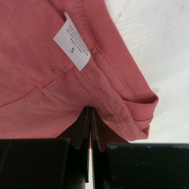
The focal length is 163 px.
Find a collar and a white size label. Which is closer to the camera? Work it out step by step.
Collar: pixel (121, 85), depth ≈ 13.9 cm
White size label: pixel (72, 46), depth ≈ 11.5 cm
Depths: 11.5 < 13.9
Closer to the camera: white size label
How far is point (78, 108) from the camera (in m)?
0.143
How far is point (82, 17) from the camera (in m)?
0.108
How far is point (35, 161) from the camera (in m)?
0.031
